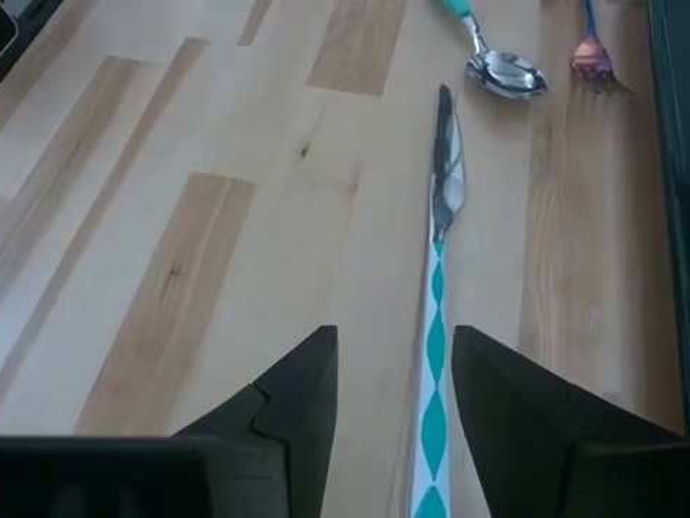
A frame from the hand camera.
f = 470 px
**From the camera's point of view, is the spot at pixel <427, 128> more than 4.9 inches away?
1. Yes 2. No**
1

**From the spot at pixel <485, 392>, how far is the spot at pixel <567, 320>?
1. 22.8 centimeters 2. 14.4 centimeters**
2

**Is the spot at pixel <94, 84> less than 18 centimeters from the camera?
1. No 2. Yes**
1

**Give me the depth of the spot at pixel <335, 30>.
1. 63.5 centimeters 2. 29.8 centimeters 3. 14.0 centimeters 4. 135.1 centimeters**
2

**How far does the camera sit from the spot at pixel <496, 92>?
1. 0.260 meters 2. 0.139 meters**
1

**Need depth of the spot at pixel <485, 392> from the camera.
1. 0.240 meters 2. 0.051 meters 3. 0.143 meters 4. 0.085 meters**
4

